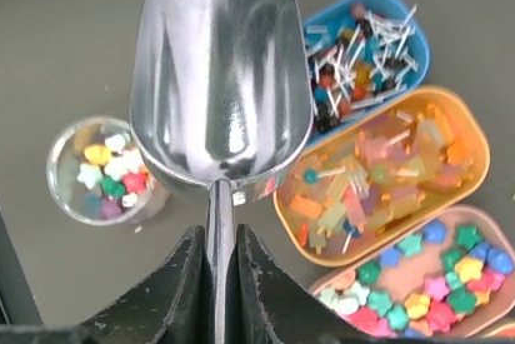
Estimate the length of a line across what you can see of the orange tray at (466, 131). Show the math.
True size ≈ 19.3 cm
Edge pixels: (287, 233), (475, 119)
Size in pixels = sqrt((475 - 287)^2 + (233 - 119)^2) = 220 px
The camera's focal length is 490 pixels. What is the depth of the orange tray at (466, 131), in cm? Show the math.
Distance from the camera = focal length * true size / size in pixels = 490 * 19.3 / 220 = 43.0 cm
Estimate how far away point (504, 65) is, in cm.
47.1
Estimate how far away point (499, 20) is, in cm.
47.6
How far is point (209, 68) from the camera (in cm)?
14.8
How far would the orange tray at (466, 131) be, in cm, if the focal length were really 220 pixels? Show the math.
Distance from the camera = focal length * true size / size in pixels = 220 * 19.3 / 220 = 19.3 cm
